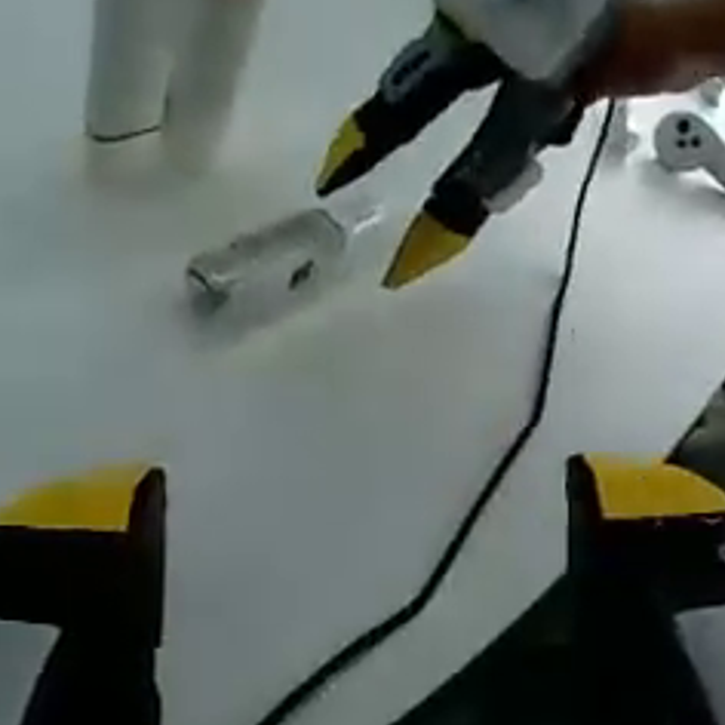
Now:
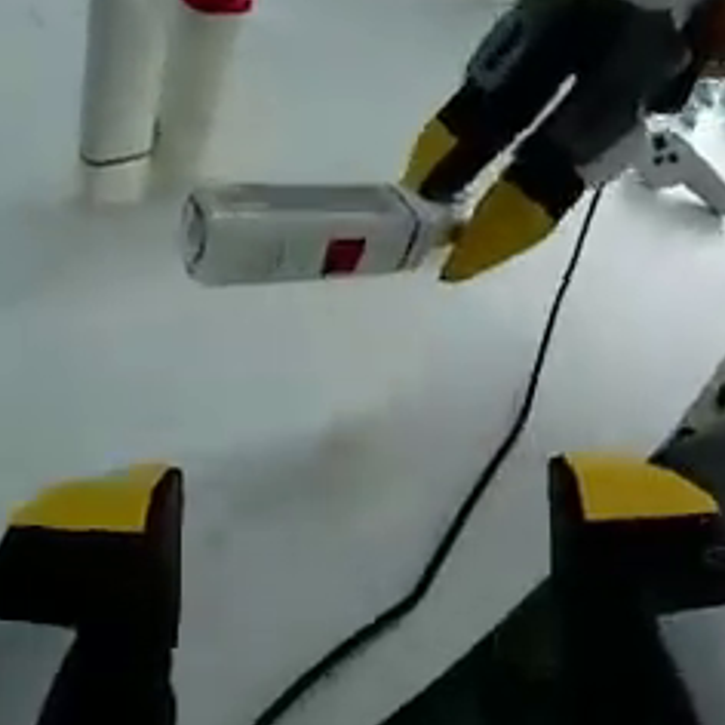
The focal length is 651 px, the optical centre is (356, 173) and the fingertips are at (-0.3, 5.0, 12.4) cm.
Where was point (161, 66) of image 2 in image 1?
[172, 37]
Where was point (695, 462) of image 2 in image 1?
[713, 463]
